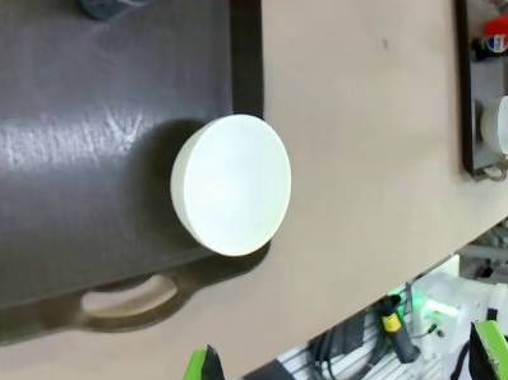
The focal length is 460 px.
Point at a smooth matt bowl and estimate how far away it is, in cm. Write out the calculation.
Pixel: (230, 184)
Edge pixels: (231, 116), (231, 255)
Size in pixels = 255 - 116 = 139 px
Actual size ≈ 10.9 cm
Distance from the camera = focal length * actual size / size in pixels = 460 * 10.9 / 139 = 36.1 cm
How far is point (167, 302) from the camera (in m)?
0.344
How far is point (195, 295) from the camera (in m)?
0.398
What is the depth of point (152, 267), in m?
0.360
